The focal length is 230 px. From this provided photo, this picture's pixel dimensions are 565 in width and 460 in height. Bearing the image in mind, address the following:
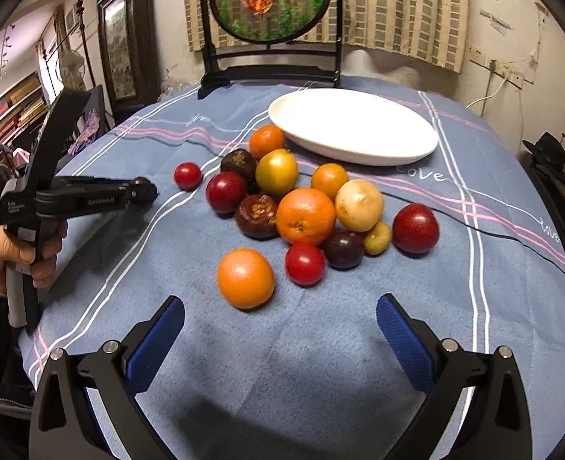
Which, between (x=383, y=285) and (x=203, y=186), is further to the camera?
(x=203, y=186)

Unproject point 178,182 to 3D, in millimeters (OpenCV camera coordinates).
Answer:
(-116, -53, 236)

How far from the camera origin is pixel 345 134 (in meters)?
0.306

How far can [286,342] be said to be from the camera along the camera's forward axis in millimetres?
134

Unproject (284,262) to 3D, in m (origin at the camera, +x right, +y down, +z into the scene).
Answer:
(0.002, 0.025, 0.177)

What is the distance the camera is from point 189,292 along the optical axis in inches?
6.30

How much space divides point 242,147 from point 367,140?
17.6 centimetres

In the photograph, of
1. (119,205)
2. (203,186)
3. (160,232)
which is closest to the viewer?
(119,205)

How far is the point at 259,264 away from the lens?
0.141 m

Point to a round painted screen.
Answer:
(270, 12)

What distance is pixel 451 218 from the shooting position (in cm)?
18.8

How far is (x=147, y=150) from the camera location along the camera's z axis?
0.321 meters

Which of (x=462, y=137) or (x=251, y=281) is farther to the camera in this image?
(x=462, y=137)

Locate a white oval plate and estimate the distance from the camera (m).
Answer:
[354,126], 0.326 m

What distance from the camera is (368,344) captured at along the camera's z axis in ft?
0.422

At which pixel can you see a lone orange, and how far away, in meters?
(246, 278), 0.135 meters

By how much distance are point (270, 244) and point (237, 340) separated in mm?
82

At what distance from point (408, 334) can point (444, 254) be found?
136mm

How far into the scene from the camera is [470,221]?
18.6cm

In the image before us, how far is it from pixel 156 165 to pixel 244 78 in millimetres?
389
